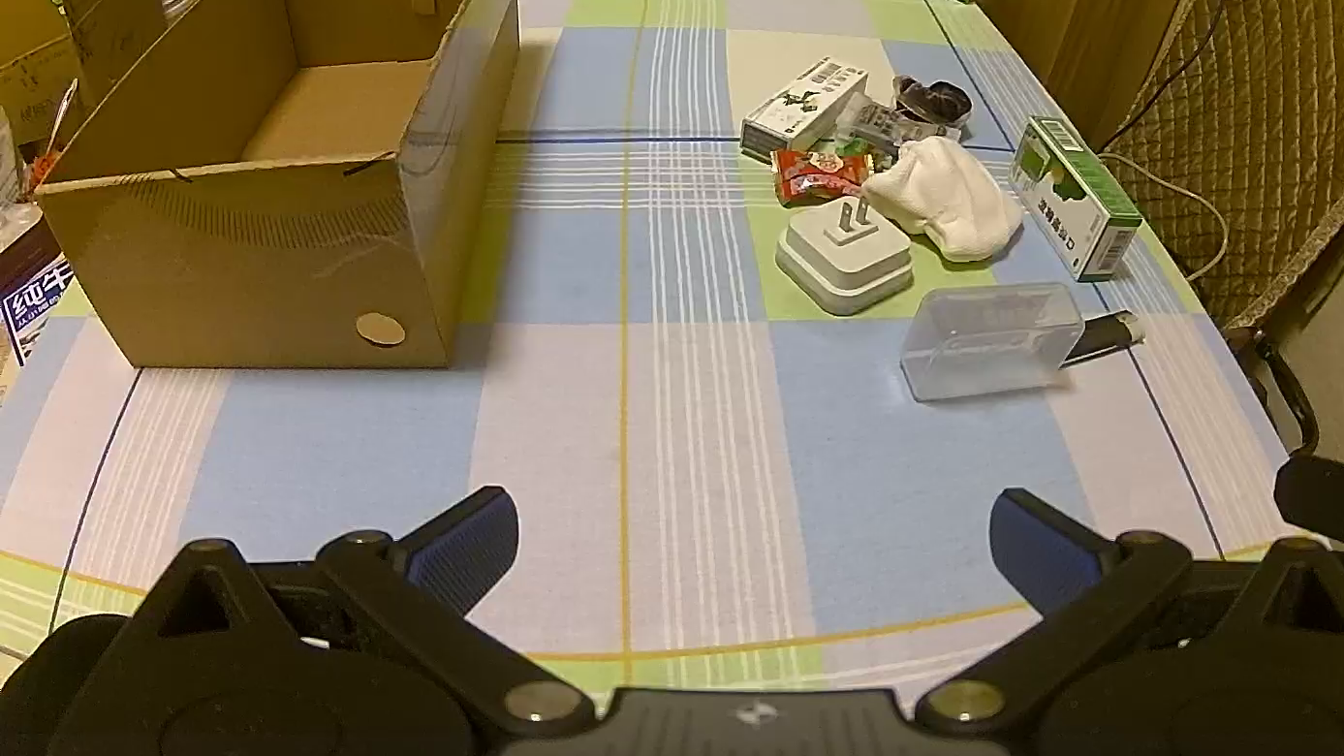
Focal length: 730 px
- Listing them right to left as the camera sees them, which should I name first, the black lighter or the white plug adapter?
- the black lighter
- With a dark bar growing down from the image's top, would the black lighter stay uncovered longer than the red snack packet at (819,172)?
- yes
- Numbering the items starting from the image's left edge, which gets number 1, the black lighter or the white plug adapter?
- the white plug adapter
